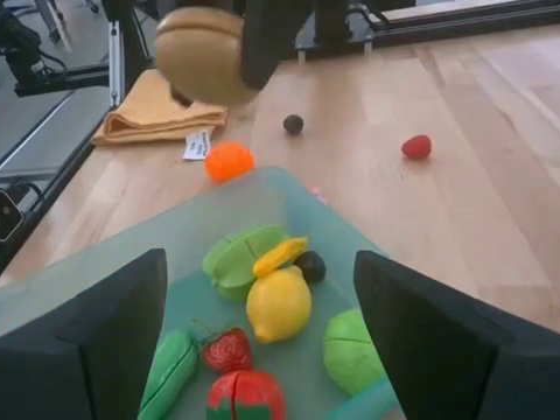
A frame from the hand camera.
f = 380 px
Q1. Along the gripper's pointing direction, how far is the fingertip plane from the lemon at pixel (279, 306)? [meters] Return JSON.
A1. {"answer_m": 0.111}

